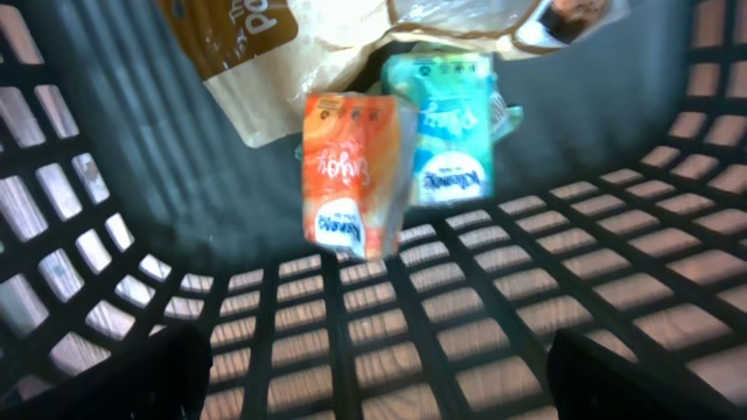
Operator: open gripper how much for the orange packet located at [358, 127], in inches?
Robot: 2.1 inches.
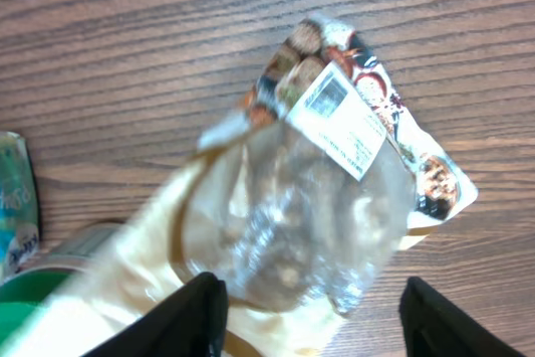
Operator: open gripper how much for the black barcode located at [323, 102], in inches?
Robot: 0.7 inches.
